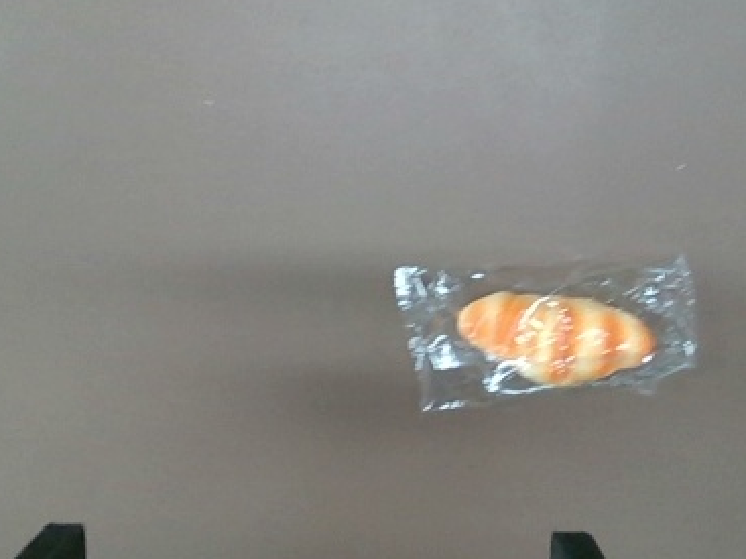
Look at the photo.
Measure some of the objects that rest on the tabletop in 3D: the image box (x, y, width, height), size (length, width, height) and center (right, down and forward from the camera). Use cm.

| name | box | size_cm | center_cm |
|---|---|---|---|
| plastic wrapped bread | [394, 256, 303, 155] | [20.2, 10.1, 3.3] | [12.2, 3.5, 54.6] |

